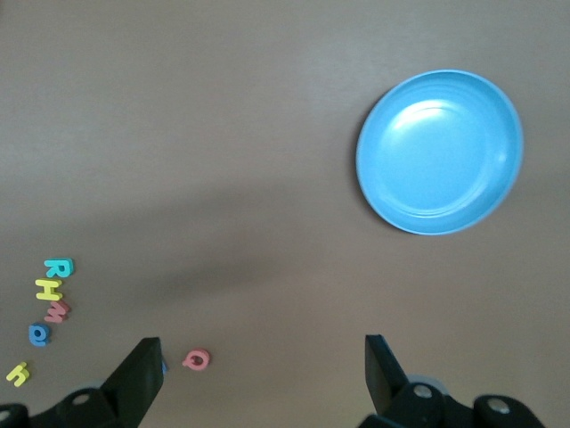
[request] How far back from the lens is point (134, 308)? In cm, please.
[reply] 49.1 centimetres
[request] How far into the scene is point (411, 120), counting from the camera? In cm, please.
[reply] 42.5 centimetres
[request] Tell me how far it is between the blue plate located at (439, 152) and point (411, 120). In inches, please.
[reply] 2.1 inches
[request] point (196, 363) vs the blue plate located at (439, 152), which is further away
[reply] point (196, 363)
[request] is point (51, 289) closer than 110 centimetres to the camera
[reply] yes
